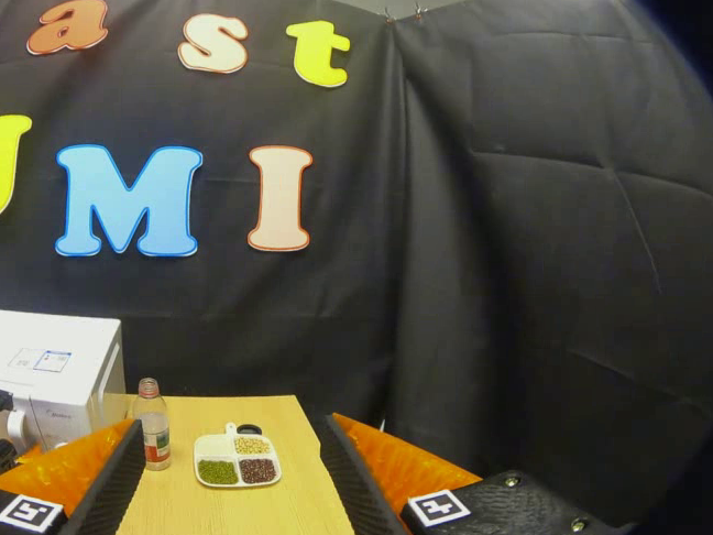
In this image, the depth of pixel [315, 227] is roughly 90 centimetres.
In this image, the depth of pixel [147, 229] is roughly 69 centimetres.
In this image, the depth of pixel [408, 75] is roughly 90 centimetres.
In this image, the depth of pixel [482, 373] is roughly 73 centimetres.
In this image, the depth of pixel [23, 389] is roughly 25 centimetres.
In this image, the depth of pixel [313, 174] is roughly 88 centimetres.
Pixel [419, 138] appears at a camera distance of 89 centimetres.
